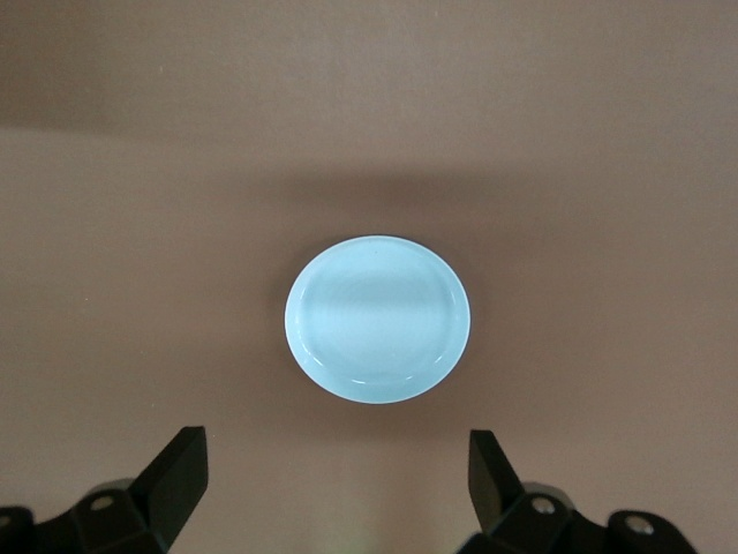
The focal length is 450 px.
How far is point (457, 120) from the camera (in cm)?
39.5
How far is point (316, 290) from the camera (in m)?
0.448
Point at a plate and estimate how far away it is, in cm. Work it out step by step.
Location: (377, 317)
Endpoints: (285, 319), (469, 319)
Span in the image = 469 - 285 = 184 px
True span ≈ 18.5 cm
Distance = focal length * true span / span in the image = 450 * 18.5 / 184 = 45.2 cm
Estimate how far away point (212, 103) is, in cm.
39.3
